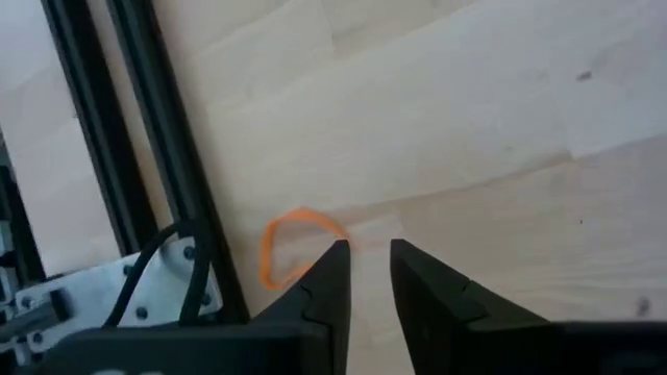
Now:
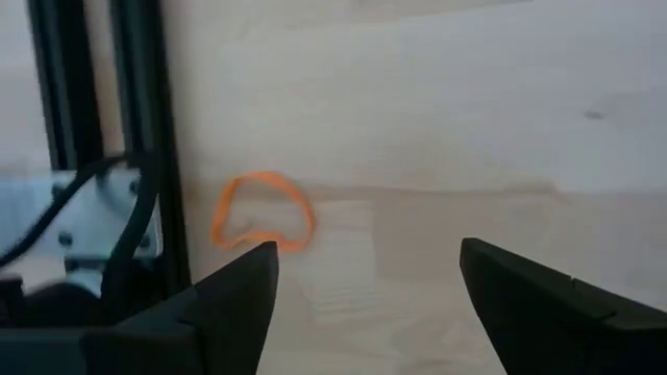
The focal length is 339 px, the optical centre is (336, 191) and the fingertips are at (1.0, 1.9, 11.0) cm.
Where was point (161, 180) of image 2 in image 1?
[209, 239]
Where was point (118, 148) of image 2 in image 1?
[168, 222]
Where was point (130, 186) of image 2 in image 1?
[184, 253]
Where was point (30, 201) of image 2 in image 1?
[109, 286]
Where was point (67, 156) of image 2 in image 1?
[130, 240]
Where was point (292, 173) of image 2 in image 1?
[320, 206]
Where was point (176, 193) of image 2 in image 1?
[224, 250]
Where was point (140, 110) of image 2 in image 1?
[179, 185]
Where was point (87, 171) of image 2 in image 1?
[148, 248]
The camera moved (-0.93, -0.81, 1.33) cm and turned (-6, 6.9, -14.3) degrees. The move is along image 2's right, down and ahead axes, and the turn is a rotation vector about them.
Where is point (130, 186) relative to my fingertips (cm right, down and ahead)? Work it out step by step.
Same point in image 1: (184, 253)
Lens distortion: small, but there's too little parallax to triangulate reliably
Depth by eye ≈ 19.2 cm
Right of the camera ≈ -11.8 cm
Down from the camera ≈ -0.2 cm
From the fingertips = (right, down, depth) − fingertips = (-11.8, -0.2, 19.2) − (1.0, 1.9, 11.0) = (-12.8, -2.1, 8.2) cm
If I closed now, would that point be between the fingertips? no
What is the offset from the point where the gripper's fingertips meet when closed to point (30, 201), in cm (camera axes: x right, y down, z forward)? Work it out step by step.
Same point in image 1: (109, 286)
Lens distortion: small
With the camera's turn undone = (109, 286) rotated by (6, -6.9, 14.3) degrees = (35, 188)
Disparity in y = 188 − 201 = -13 px
Pixels from centre = 188 − 191 = -3 px
Depth = (focal length × move down − pixels from centre × move ahead) ÷ disparity = (339 × (-0.81) − (-3) × 1.33) ÷ (-13) = (-274.59 − (-3.99)) ÷ (-13) = -270.6 ÷ (-13) = 20.8 cm
Right of the camera ≈ -19.1 cm
Down from the camera ≈ 0.6 cm
From the fingertips = (right, down, depth) − fingertips = (-19.1, 0.6, 20.8) − (1.0, 1.9, 11.0) = (-20.1, -1.3, 9.8) cm
If I closed now, would that point be between the fingertips? no
